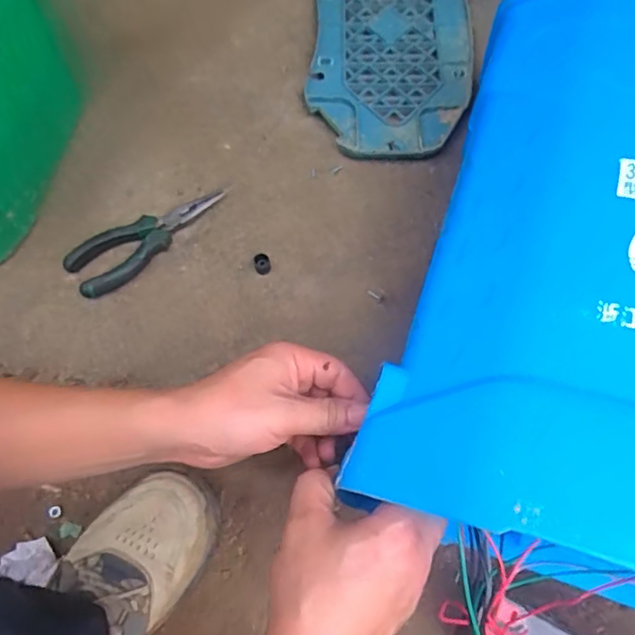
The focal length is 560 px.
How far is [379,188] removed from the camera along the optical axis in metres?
0.545

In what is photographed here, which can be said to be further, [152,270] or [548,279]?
[152,270]

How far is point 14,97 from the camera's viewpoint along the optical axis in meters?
0.510

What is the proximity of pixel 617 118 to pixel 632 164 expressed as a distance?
0.124ft

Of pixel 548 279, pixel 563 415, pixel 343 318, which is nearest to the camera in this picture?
pixel 563 415

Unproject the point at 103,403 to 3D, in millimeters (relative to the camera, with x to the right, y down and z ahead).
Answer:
(-125, 50, 337)

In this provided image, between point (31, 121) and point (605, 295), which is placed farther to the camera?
point (31, 121)

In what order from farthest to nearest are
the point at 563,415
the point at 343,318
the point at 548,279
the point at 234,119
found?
the point at 234,119, the point at 343,318, the point at 548,279, the point at 563,415

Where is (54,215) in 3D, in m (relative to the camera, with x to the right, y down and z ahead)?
(-0.253, -0.099, 0.553)

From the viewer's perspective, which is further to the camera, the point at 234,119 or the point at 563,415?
the point at 234,119

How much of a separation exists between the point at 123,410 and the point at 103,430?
16 mm

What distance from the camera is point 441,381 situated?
1.034 feet

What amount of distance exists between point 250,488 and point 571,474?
1.200 feet

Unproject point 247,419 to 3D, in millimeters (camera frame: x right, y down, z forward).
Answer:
(-41, 61, 340)

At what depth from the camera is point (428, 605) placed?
511 mm

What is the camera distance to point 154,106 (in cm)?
60.8

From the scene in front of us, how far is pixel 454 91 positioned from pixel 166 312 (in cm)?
37.3

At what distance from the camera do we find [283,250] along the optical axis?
52.4 centimetres

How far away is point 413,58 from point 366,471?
475 millimetres

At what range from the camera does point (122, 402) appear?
0.339 metres

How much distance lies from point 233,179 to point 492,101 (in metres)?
0.261

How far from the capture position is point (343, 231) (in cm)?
52.8

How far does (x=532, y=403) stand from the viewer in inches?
11.06
